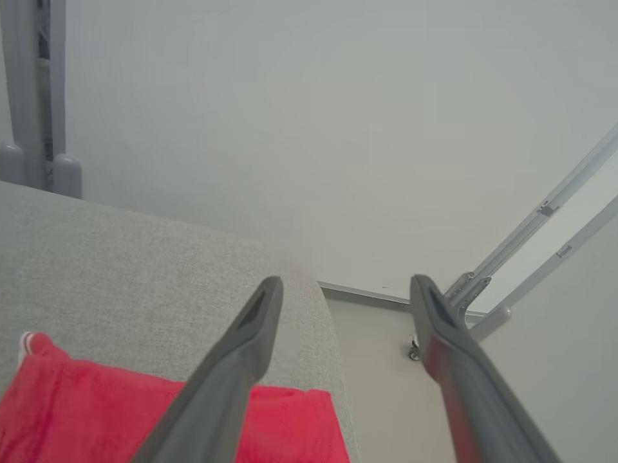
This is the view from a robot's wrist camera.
1. What's the depth of the spot at (60, 386) in this frame, in cm?
Approximately 15.6 centimetres.
2. For this image, determine the depth of the spot at (114, 222). (in cm)
About 33.1 centimetres from the camera.
3. How much distance separates the camera from the spot at (297, 420), in cm?
Close to 21.1 centimetres.
